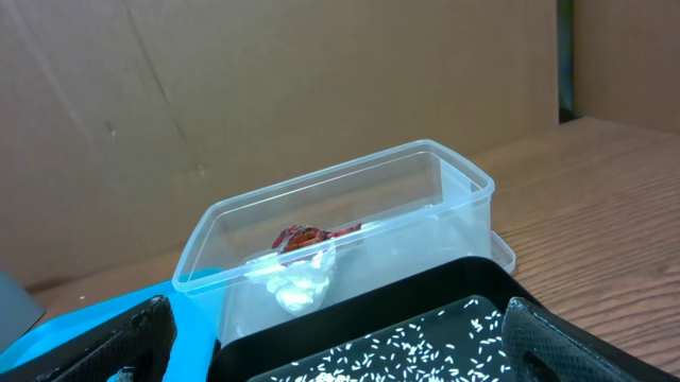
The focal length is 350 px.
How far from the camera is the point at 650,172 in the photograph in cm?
43.9

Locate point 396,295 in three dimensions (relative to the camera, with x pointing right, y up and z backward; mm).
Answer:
(56, -99, -320)

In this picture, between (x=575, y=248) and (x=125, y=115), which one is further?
(x=125, y=115)

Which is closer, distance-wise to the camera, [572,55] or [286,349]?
[286,349]

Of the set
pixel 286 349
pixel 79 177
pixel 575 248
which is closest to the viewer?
pixel 286 349

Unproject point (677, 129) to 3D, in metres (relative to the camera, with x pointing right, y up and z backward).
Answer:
(0.500, 0.088, -0.502)

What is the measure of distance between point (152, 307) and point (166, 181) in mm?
565

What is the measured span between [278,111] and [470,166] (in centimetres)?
33.9

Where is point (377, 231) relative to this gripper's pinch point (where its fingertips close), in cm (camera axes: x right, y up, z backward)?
(3.6, -0.2, -20.7)

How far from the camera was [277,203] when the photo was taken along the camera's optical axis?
0.479 m

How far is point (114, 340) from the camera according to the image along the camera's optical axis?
0.071 metres

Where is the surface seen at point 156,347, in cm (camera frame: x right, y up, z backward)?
(-4.6, -4.0, -8.6)

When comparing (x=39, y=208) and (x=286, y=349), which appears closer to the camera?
(x=286, y=349)

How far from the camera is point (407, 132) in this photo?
2.044 feet

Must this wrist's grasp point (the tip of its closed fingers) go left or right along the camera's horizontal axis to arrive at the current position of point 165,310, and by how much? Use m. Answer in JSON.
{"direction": "left", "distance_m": 0.045}

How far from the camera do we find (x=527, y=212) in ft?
1.422

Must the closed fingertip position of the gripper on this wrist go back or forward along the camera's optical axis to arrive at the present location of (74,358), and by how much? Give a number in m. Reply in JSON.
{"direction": "back", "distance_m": 0.033}

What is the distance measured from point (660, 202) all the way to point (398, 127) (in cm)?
36.6

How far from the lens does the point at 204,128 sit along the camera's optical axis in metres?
0.570

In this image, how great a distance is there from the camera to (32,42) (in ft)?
1.613

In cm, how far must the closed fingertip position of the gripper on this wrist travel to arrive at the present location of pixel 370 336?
25.3

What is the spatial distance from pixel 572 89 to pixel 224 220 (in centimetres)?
67.8

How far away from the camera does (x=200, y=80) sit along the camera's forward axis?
0.543m

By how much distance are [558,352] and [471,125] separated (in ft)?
2.029

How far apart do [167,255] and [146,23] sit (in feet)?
1.255

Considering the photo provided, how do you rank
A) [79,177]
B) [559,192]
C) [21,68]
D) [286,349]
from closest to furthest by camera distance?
[286,349] < [559,192] < [21,68] < [79,177]

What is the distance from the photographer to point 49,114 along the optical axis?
52.7cm
